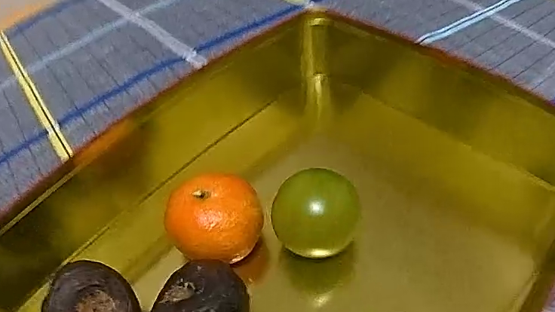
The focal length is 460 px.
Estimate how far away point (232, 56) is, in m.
0.218
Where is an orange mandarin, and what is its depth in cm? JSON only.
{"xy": [213, 219], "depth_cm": 17.6}
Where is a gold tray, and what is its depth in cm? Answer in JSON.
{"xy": [534, 120], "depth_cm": 19.8}
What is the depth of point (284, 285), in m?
0.190
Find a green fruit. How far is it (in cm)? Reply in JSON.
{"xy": [315, 212], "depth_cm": 17.8}
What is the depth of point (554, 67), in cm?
29.2
